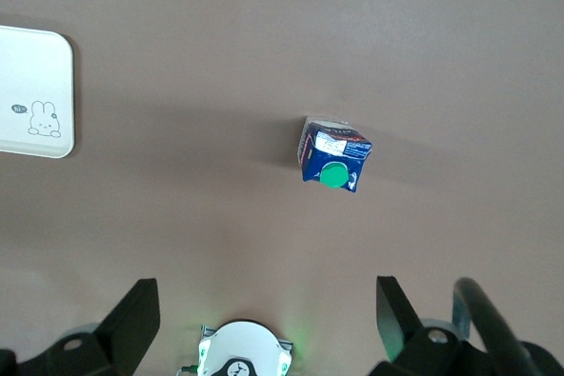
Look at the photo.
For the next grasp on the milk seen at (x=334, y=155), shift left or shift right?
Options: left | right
right
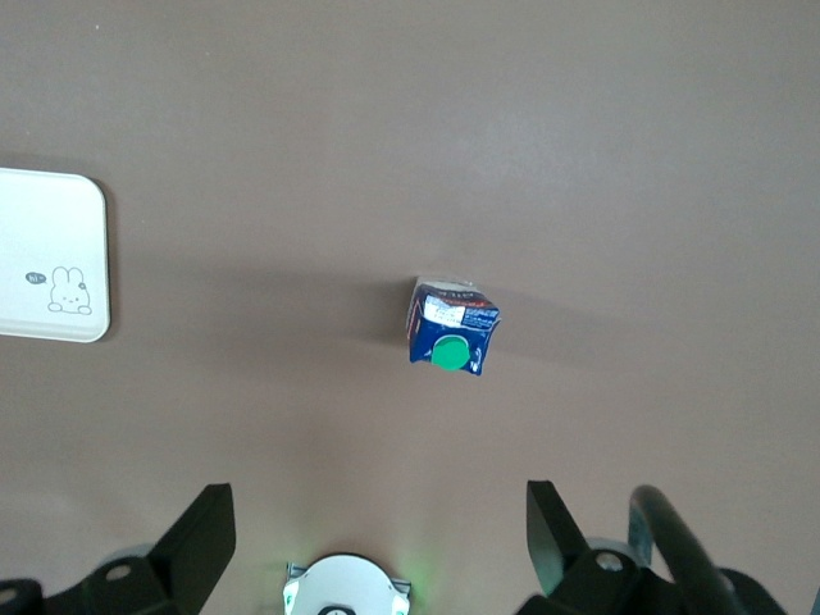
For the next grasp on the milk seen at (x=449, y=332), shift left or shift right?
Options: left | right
right
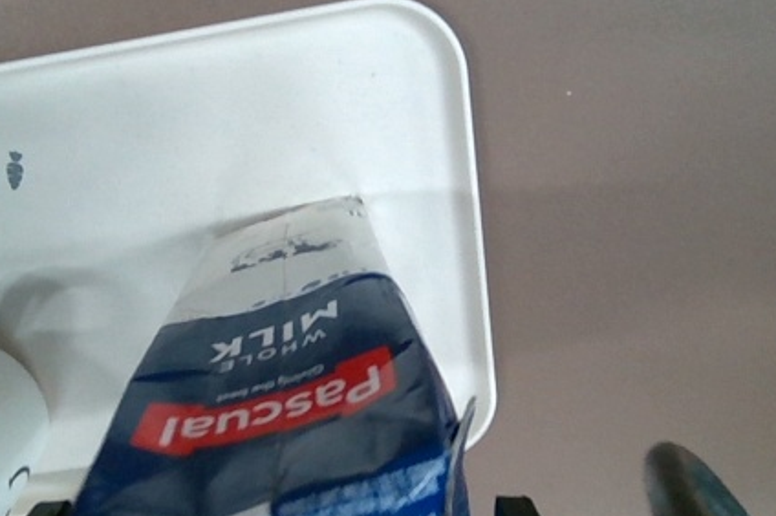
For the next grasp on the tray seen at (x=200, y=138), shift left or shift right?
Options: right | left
left
